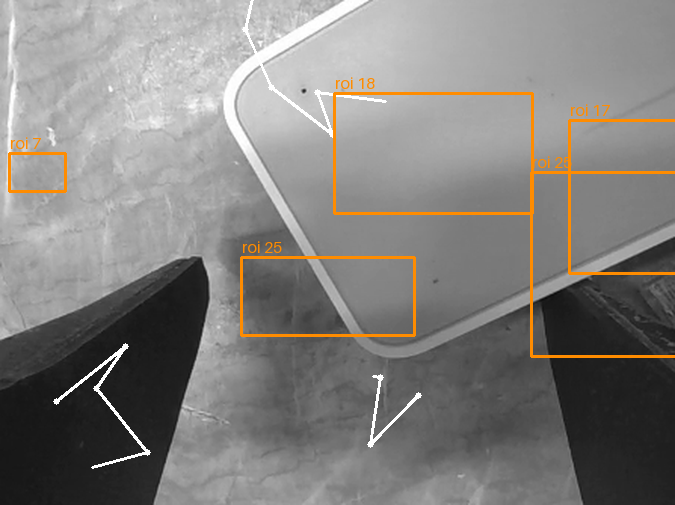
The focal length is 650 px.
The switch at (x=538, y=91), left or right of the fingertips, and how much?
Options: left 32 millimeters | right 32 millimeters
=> right 32 millimeters
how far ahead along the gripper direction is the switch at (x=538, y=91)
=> 11 millimeters
